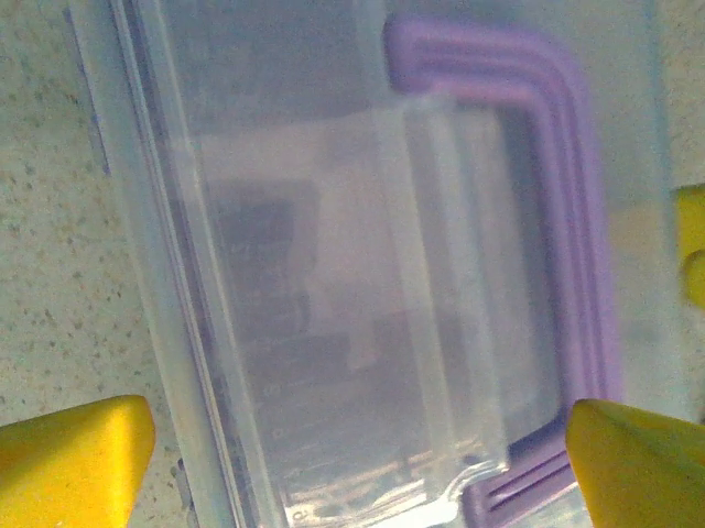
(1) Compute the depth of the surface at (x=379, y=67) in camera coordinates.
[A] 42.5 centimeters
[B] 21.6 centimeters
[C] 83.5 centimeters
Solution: [B] 21.6 centimeters
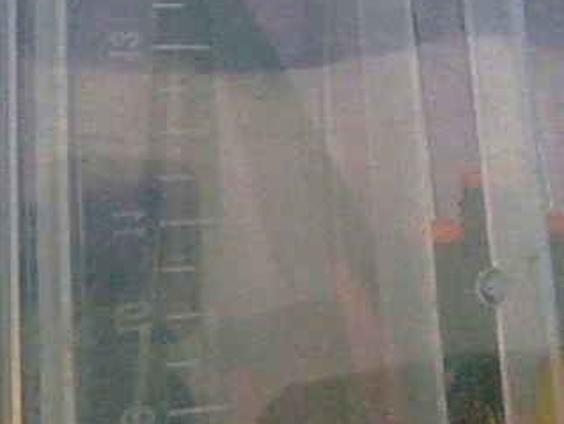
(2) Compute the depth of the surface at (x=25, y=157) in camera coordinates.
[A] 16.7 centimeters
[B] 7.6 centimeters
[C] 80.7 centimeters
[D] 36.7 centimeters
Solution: [B] 7.6 centimeters
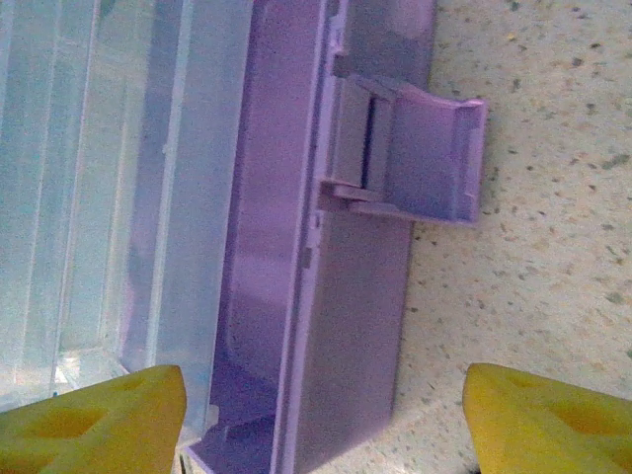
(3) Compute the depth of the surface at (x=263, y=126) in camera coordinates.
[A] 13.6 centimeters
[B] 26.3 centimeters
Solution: [B] 26.3 centimeters
